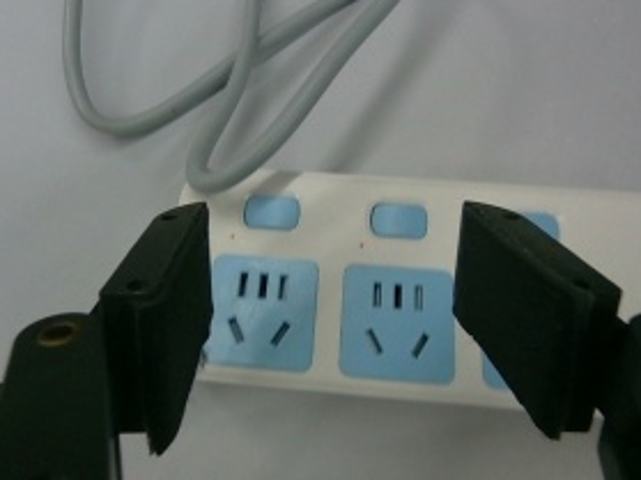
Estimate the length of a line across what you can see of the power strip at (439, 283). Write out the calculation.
True size: about 7.0 cm
Opposite edges: (433, 400), (446, 182)
Size in the image = sqrt((446 - 433)^2 + (400 - 182)^2) = 218 px
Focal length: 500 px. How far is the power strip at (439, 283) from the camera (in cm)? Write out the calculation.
Distance from the camera = focal length * true size / size in the image = 500 * 7.0 / 218 = 16.1 cm
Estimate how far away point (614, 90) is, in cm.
21.2
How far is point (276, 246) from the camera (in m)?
0.164
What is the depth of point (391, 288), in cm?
15.8
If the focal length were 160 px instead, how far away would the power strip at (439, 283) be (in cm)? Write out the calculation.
Distance from the camera = focal length * true size / size in the image = 160 * 7.0 / 218 = 5.1 cm
